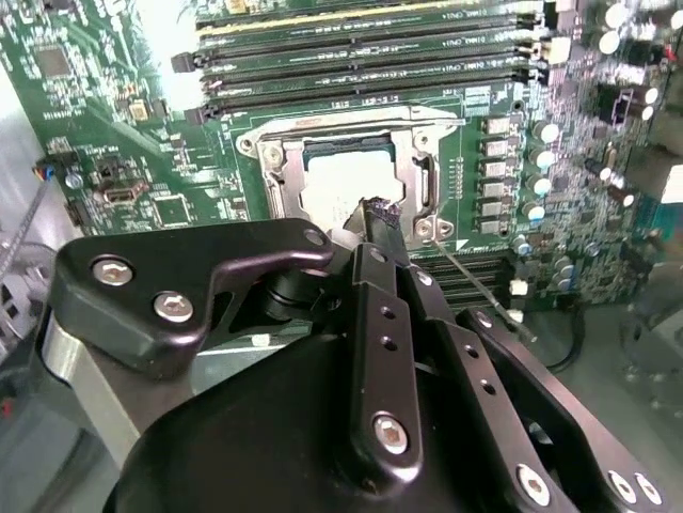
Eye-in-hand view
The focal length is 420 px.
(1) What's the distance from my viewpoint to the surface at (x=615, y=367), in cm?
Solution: 21.5 cm
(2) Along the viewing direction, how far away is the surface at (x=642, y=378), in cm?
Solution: 20.3 cm
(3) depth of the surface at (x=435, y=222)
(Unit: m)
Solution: 0.219 m
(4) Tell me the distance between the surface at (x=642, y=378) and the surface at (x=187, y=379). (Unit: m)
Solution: 0.220 m
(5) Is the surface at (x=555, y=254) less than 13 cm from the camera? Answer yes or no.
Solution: no
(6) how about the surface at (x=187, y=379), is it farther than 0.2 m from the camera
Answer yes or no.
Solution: no
